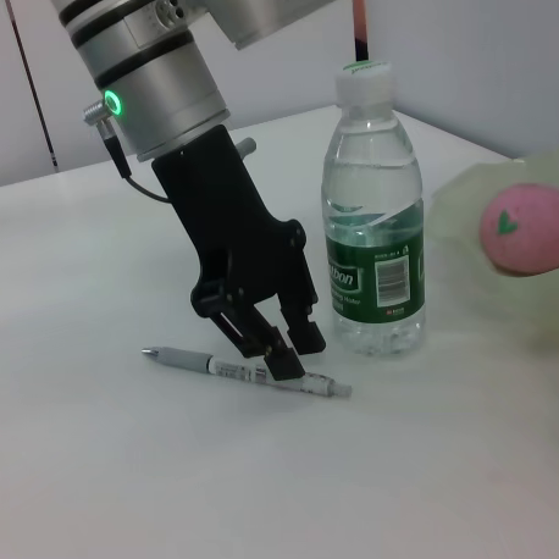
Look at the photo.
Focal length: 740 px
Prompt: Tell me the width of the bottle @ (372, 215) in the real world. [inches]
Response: Roughly 2.3 inches.

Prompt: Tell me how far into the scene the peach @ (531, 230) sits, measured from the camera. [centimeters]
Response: Close to 50.5 centimeters.

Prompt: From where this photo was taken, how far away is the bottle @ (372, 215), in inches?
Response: Roughly 16.5 inches.

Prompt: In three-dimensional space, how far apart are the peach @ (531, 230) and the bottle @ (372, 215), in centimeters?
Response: The distance is about 14.8 centimeters.

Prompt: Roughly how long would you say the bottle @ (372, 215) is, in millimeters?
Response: close to 177 millimeters

